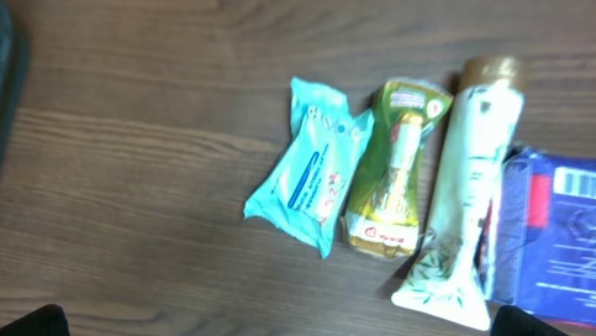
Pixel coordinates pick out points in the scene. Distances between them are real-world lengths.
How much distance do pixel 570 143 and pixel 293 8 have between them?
269mm

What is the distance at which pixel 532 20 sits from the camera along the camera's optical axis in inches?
14.56

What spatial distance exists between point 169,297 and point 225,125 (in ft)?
0.522

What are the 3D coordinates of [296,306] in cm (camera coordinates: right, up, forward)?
(-0.1, -12.0, 34.2)

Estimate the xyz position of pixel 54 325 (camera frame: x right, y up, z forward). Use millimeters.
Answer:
(-55, -36, 86)

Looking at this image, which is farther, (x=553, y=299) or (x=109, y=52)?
(x=109, y=52)

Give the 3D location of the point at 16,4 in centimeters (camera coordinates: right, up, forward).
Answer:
(-26.4, 15.4, 36.3)

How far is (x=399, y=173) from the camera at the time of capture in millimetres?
297

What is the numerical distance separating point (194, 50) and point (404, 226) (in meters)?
0.237

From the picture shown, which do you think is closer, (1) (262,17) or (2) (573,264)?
(2) (573,264)

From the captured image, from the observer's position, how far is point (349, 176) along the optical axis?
1.066 ft

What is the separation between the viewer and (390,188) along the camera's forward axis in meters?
0.298

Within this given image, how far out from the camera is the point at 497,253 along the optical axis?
0.992 ft

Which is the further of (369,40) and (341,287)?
(369,40)

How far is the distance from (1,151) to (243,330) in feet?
0.899

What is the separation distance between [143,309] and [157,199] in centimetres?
9.7

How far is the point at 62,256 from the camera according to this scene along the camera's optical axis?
1.120ft

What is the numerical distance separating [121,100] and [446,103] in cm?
27.5

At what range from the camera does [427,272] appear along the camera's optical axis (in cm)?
31.1

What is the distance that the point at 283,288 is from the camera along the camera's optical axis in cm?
34.3

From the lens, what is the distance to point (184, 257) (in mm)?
344
